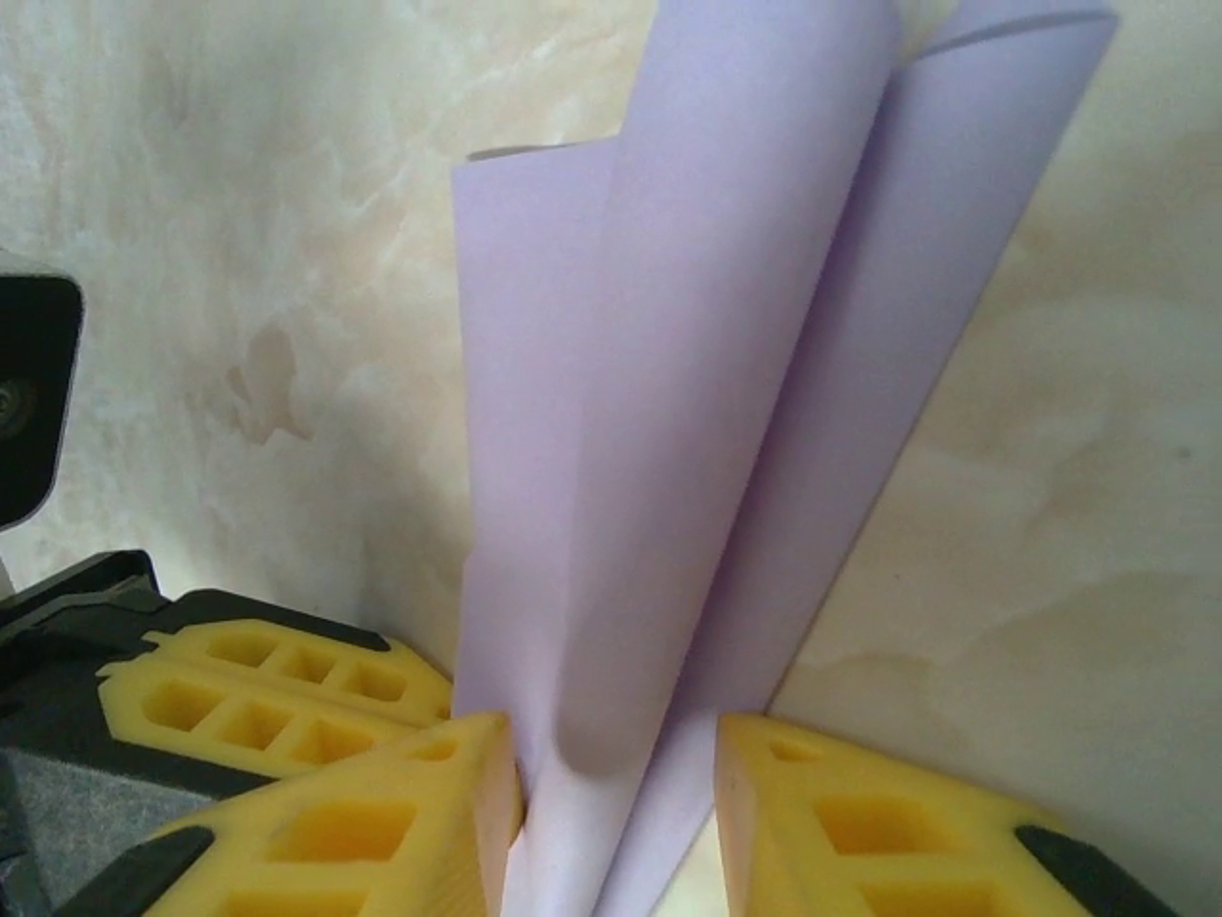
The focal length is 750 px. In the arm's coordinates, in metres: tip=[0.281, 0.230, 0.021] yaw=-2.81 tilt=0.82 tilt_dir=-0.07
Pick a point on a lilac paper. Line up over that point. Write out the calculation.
Lilac paper: at (974, 119)
Going straight down, the gripper lands at: (620, 748)
Error right in the picture: about 0.035 m
Error up in the picture: about 0.070 m
Picture right, in the arm's axes = (cos(yaw), sin(yaw)) = (cos(-2.81), sin(-2.81)) = (-0.946, -0.326)
Picture up, in the arm's axes = (-sin(yaw), cos(yaw)) = (0.326, -0.946)
Move = error right * picture right + error up * picture up = 0.035 * (-0.946, -0.326) + 0.070 * (0.326, -0.946) = (-0.010, -0.078) m
Target = tip + move = (0.281, 0.230) + (-0.010, -0.078) = (0.271, 0.152) m
Distance to move = sqrt((-0.010)^2 + (-0.078)^2) = 0.079 m
Lined up to begin with (within 0.02 m)? 0.079 >= 0.02, so no
